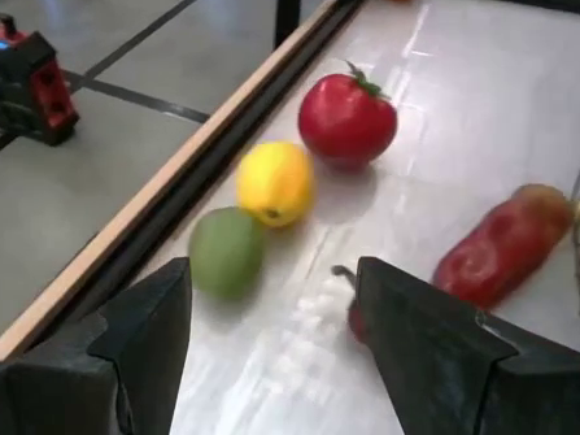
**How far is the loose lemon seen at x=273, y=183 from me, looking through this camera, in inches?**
10.3 in

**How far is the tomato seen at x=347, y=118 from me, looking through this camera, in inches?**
11.0 in

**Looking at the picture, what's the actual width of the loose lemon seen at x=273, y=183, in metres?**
0.052 m

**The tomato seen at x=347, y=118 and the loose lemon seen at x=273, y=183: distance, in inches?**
2.8 in

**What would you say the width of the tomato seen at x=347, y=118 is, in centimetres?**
6.7 cm

